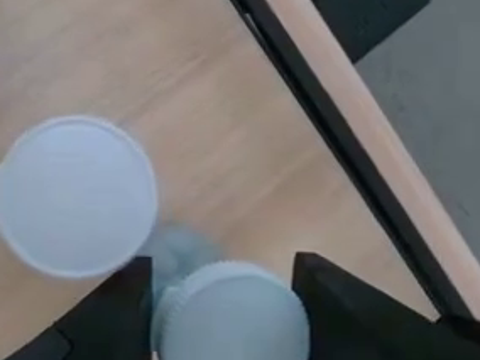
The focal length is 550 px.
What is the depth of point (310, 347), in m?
0.091
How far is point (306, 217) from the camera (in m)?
0.164
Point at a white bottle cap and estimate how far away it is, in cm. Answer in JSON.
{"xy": [73, 193], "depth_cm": 8.8}
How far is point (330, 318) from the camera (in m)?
0.083
